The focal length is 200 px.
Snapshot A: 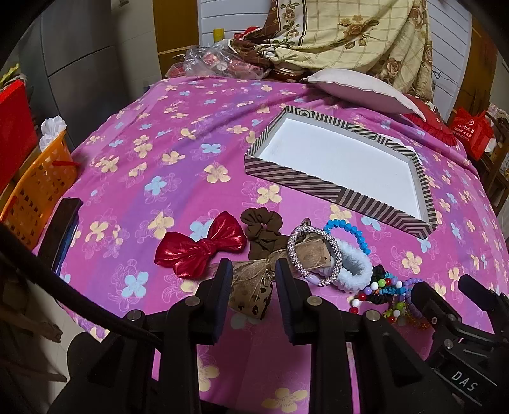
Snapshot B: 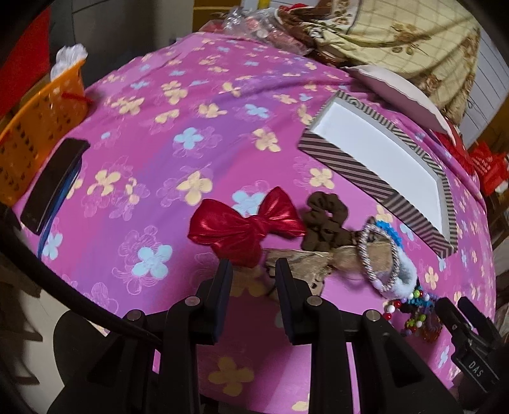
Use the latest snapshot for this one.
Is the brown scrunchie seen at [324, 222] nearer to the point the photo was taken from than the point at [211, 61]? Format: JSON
{"estimate": true}
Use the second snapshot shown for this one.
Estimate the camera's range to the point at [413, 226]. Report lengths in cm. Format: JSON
{"estimate_cm": 22.5}
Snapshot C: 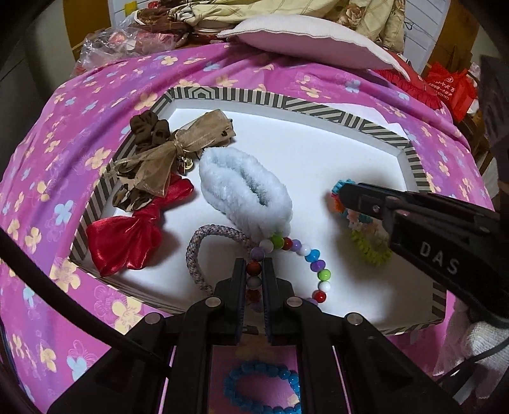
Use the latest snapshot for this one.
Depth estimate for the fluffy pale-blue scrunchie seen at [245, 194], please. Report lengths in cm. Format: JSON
{"estimate_cm": 12.3}
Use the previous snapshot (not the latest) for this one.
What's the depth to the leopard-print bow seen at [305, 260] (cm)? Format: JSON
{"estimate_cm": 16.3}
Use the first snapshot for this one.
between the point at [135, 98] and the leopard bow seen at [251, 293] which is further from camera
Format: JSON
{"estimate": "point at [135, 98]"}
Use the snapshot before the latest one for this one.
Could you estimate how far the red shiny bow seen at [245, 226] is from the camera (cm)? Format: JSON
{"estimate_cm": 17.5}
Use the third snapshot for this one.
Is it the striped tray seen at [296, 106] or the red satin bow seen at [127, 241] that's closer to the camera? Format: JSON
{"estimate": "red satin bow"}
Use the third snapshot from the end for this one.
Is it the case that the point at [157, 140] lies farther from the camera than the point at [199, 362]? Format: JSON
{"estimate": true}
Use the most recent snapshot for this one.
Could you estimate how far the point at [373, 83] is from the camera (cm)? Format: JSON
{"estimate_cm": 29.5}
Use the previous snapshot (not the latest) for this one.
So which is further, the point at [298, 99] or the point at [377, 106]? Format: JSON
{"estimate": "point at [377, 106]"}
